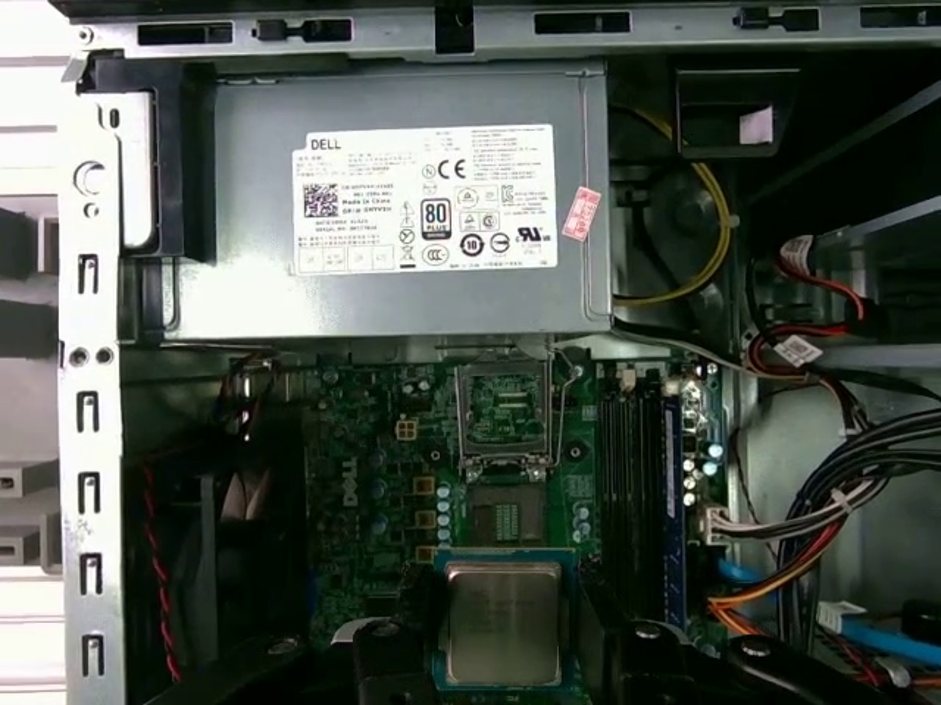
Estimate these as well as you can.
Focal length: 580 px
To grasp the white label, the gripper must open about 42 mm.
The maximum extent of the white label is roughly 78 mm.
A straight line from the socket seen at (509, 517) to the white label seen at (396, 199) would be 197 mm long.
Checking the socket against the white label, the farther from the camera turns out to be the socket.
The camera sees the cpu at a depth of 147 mm.
